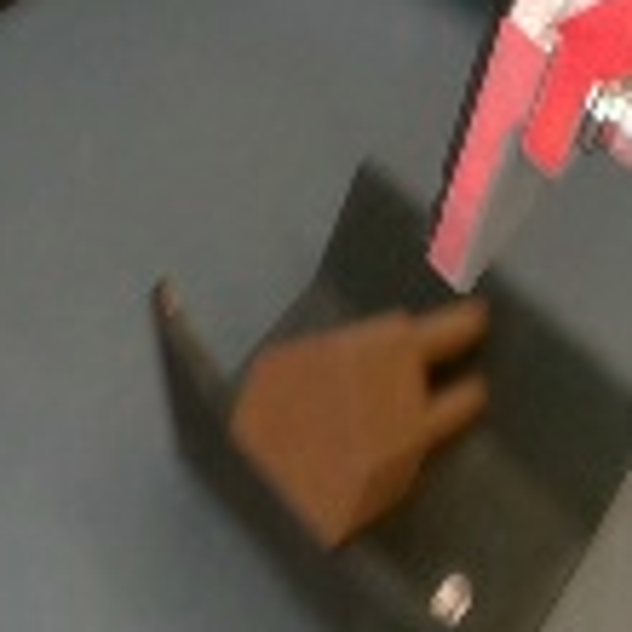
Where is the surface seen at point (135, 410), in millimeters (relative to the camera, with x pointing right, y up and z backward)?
(-68, -27, -338)

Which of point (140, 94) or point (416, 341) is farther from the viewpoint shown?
point (140, 94)

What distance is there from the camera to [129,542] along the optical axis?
1.034ft

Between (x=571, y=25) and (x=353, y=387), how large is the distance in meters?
0.145

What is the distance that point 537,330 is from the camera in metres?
0.316

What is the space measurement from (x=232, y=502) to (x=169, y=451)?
3.6 centimetres

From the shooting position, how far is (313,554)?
0.891 ft

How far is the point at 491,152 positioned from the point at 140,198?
28.7cm

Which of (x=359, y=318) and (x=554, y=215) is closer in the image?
(x=359, y=318)

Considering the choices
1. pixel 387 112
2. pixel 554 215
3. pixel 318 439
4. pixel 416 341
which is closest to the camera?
pixel 318 439

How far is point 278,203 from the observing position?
0.383 meters

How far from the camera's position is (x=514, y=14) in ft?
0.340

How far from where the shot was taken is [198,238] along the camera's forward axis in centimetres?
37.5

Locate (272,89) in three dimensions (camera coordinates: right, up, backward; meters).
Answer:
(-0.020, 0.079, -0.414)

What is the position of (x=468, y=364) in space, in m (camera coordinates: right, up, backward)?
(0.052, -0.012, -0.329)

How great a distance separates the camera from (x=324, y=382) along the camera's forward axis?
9.52 inches

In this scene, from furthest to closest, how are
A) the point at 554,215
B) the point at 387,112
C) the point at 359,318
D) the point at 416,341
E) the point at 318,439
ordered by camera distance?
the point at 387,112, the point at 554,215, the point at 359,318, the point at 416,341, the point at 318,439

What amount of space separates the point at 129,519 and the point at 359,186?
0.125 m

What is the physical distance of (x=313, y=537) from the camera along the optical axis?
10.46 inches

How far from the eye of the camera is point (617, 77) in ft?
0.333

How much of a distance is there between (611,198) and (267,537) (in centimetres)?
18.8

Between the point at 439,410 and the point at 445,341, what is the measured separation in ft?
0.060
